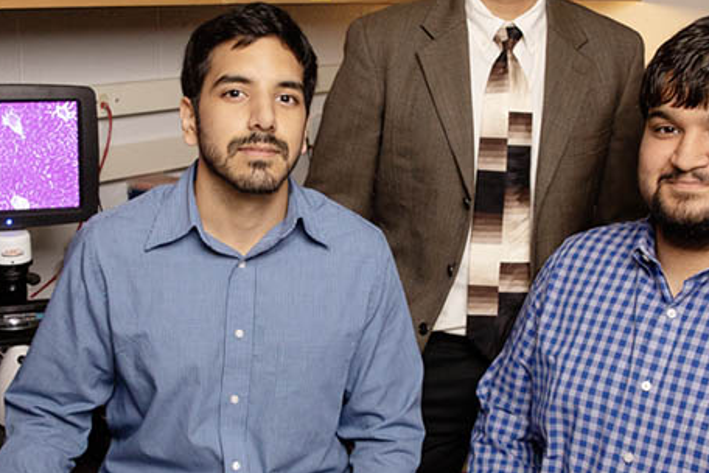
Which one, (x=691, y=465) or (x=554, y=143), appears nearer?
(x=691, y=465)

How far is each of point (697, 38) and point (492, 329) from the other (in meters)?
0.65

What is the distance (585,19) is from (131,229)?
98cm

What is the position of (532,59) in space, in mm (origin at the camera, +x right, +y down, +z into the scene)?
(327, -322, 2020)

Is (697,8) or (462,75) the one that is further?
(697,8)

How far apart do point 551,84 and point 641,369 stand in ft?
2.16

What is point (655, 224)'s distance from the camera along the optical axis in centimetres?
161

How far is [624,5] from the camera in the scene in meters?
3.98

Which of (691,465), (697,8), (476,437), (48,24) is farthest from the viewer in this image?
(697,8)

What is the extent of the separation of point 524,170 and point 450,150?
0.49ft

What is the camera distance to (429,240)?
6.50 feet

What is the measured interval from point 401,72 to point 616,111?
417 millimetres

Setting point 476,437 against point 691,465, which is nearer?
point 691,465

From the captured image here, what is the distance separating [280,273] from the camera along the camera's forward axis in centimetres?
163

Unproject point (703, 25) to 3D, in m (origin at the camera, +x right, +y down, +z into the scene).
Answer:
(0.51, -0.31, 1.62)

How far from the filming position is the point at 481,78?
2.00 m

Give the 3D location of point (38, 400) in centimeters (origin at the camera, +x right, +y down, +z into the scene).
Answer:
(-47, 24, 160)

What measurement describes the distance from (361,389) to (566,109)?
0.68m

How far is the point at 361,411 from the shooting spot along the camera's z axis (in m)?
1.68

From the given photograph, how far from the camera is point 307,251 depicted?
5.43 feet

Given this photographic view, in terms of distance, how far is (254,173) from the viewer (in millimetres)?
1589

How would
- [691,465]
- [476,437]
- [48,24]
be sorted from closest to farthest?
[691,465], [476,437], [48,24]

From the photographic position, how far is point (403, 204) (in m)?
2.01
